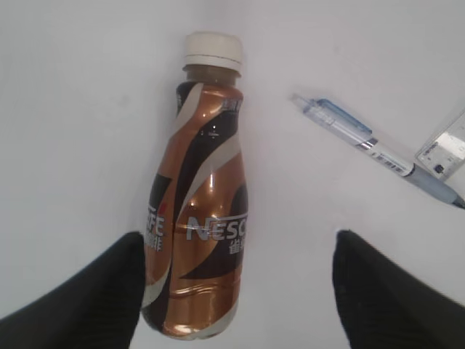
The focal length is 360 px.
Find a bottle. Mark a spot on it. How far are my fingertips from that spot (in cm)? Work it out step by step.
Where the fingertips would meet: pixel (239, 256), depth ~ 12.0 cm
Bottle: pixel (204, 211), depth ~ 18.4 cm
Ahead = object depth - fingertip depth = 18.4 - 12.0 = 6.4 cm
Right of the fingertips ~ -1.7 cm
Down from the fingertips ~ -0.7 cm
Straight-line distance = sqrt(ahead**2 + right**2 + down**2) = sqrt(6.4**2 + (-1.7)**2 + (-0.7)**2) = 6.7 cm
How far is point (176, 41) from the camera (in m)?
0.220
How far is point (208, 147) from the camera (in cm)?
18.7
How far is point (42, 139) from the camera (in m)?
0.221
